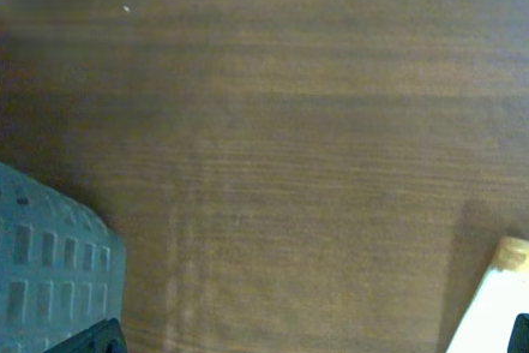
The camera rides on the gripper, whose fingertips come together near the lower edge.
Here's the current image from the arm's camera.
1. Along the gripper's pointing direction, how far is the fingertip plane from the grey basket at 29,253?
About 5.2 inches along the axis.
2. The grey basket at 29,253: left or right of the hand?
The answer is left.
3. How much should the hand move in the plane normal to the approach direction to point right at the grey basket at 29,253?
Shift 7.2 inches left and 2.6 inches down.
